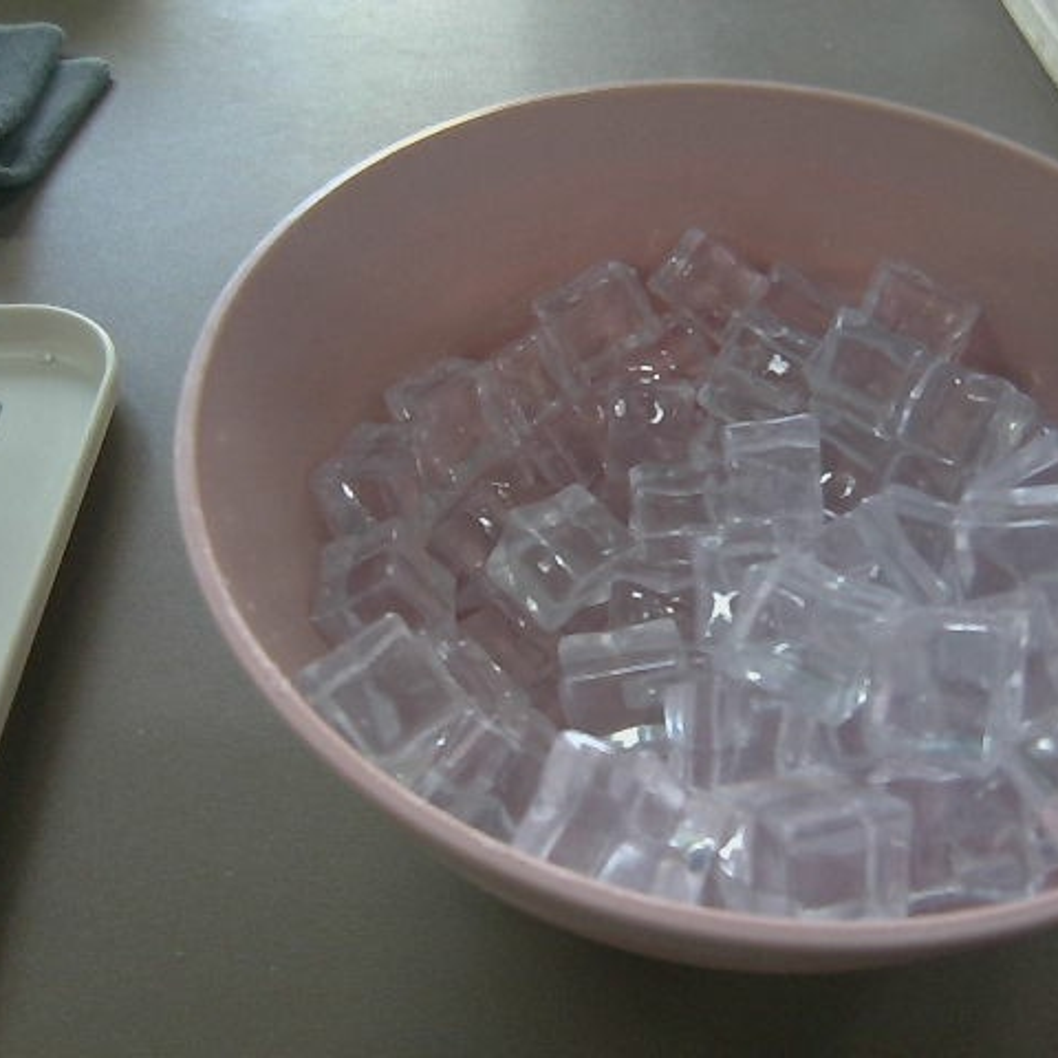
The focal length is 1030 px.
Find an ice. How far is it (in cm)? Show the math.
Position in the image: (816, 849)
Opposite edges: (729, 841), (909, 853)
Size in the image = sqrt((909 - 729)^2 + (853 - 841)^2) = 180 px
True size ≈ 2.6 cm
Depth = focal length * true size / size in the image = 1030 * 2.6 / 180 = 14.9 cm
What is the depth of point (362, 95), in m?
0.418
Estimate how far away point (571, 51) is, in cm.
44.6
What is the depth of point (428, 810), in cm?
13.4
